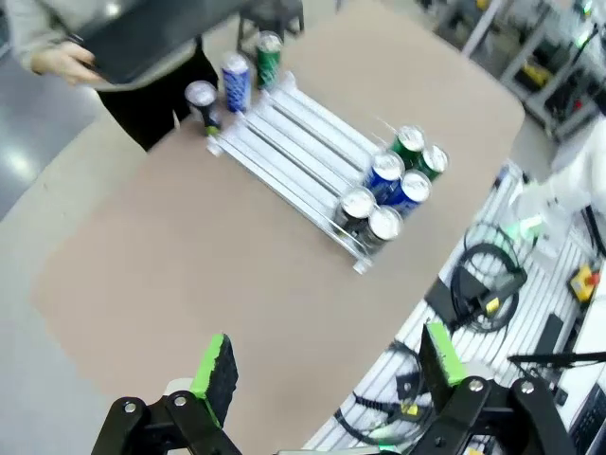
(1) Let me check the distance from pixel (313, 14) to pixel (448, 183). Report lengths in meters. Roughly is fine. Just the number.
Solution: 1.90
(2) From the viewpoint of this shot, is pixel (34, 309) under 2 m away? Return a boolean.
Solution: True
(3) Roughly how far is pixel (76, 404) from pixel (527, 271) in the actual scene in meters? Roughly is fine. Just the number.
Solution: 1.87
